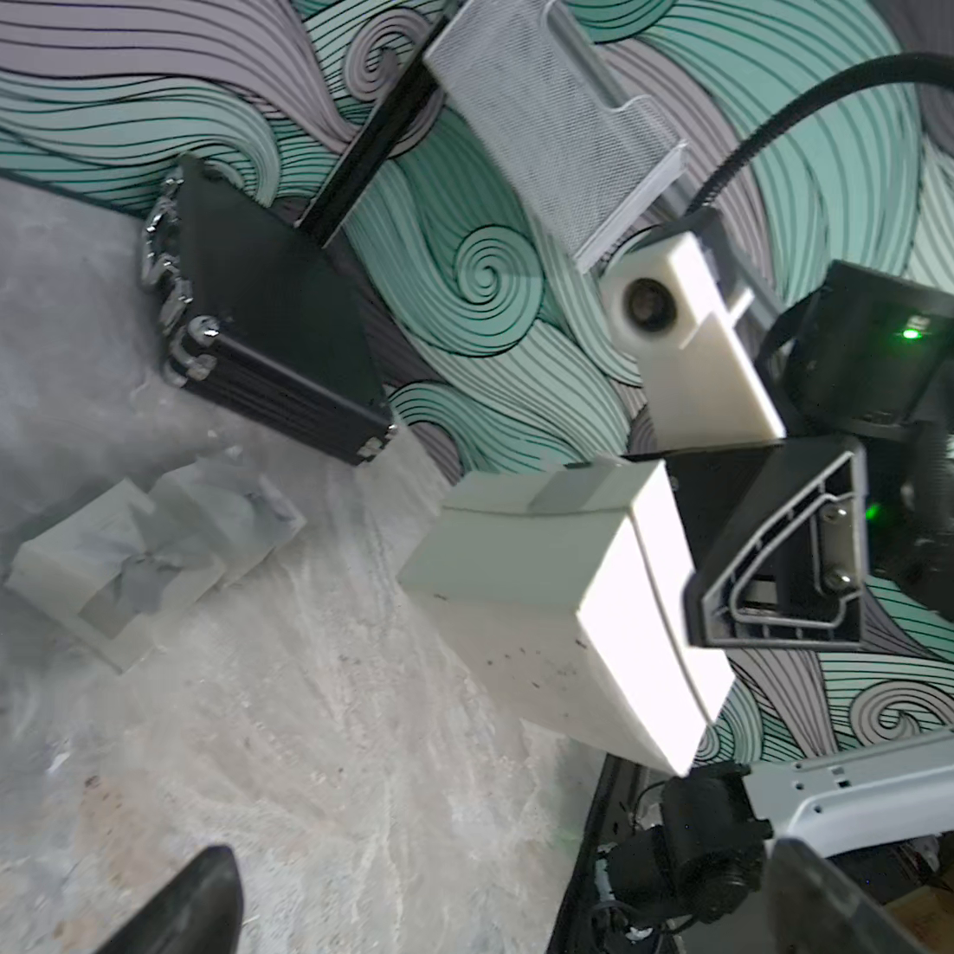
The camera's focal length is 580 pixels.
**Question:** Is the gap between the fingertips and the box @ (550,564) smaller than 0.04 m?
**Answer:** Nope

